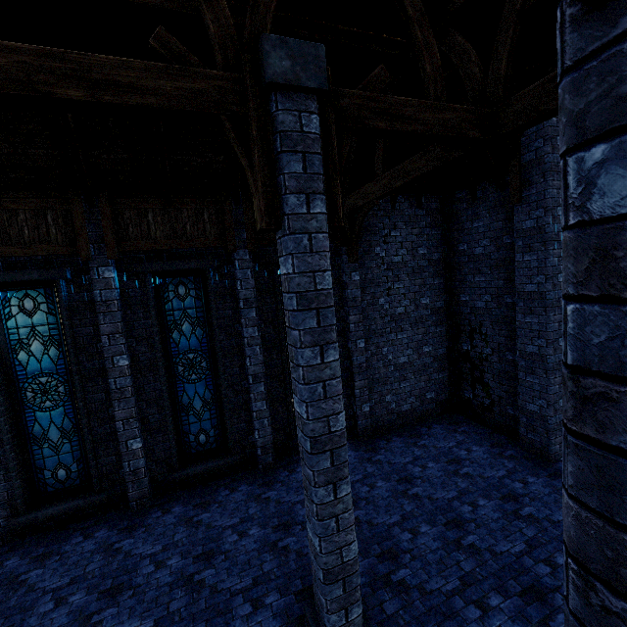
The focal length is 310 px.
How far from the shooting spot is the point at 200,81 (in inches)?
118

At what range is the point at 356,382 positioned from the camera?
9.12 m

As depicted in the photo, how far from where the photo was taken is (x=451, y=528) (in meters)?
5.95

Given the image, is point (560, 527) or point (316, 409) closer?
point (316, 409)

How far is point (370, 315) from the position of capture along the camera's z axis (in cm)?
923

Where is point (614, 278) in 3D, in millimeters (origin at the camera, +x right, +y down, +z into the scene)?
(765, -88, 796)

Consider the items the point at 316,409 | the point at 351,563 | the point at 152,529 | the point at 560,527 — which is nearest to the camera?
the point at 316,409

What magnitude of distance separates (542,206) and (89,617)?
11.4 metres

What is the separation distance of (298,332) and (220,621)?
15.5ft

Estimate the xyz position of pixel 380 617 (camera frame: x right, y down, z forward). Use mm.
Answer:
(968, 4389, 4523)

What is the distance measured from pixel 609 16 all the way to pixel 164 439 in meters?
8.93

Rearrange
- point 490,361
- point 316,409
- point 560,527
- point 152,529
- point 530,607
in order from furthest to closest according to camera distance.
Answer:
point 490,361, point 152,529, point 560,527, point 530,607, point 316,409

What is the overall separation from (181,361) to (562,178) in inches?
322

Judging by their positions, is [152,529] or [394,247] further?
[394,247]

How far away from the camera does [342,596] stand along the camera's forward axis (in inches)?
149

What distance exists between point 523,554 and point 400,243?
295 inches

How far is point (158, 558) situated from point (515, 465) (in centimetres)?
804

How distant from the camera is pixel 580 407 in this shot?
910 millimetres

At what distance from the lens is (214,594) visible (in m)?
5.10

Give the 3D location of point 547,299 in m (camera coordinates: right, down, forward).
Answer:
(5.33, -0.32, 7.15)

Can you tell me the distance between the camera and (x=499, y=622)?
4320 mm

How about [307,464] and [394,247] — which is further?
[394,247]

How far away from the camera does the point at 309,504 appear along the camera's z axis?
3789mm
